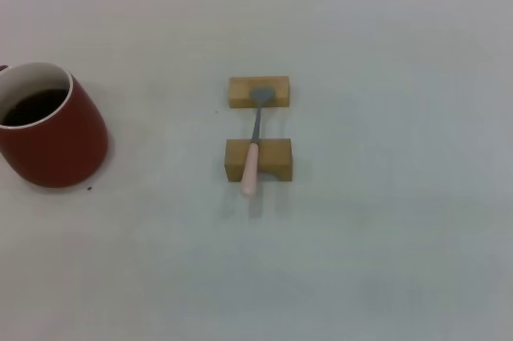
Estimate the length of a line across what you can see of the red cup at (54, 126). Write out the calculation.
Physical span ≈ 10.9 cm
Opposite edges: (54, 64), (54, 187)
Span in the image = 187 − 64 = 123 px
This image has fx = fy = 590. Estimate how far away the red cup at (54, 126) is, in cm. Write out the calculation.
Depth = focal length × physical span ÷ span in the image = 590 × 10.9 ÷ 123 = 52.3 cm
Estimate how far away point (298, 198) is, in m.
0.545
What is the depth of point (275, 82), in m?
0.593
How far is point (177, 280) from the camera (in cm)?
50.9
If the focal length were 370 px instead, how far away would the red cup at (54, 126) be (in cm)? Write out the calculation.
Depth = focal length × physical span ÷ span in the image = 370 × 10.9 ÷ 123 = 32.8 cm
